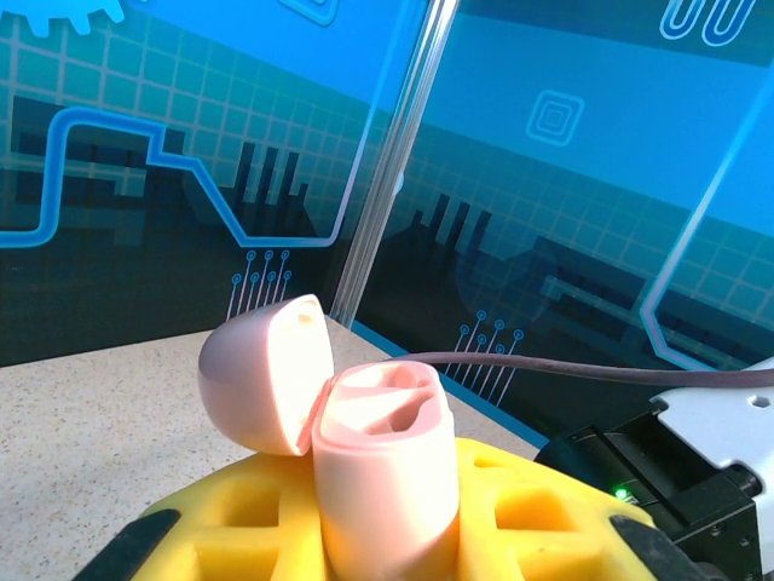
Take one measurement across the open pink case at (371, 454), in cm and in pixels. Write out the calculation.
Real span: about 4.5 cm
Opposite edges: (255, 311), (454, 555)
Span in pixels = sqrt((454 - 255)^2 + (555 - 311)^2) = 315 px
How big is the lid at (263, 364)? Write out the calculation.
Real span: about 2.2 cm
Opposite edges: (253, 310), (282, 454)
Span in pixels = sqrt((282 - 253)^2 + (454 - 310)^2) = 147 px
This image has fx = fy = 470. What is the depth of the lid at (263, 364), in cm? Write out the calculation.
Depth = focal length * real span / span in pixels = 470 * 2.2 / 147 = 7.0 cm
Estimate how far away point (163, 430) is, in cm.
50.9
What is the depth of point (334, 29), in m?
0.686
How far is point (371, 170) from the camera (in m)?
0.893
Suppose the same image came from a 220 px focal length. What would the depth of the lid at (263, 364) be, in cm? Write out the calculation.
Depth = focal length * real span / span in pixels = 220 * 2.2 / 147 = 3.3 cm
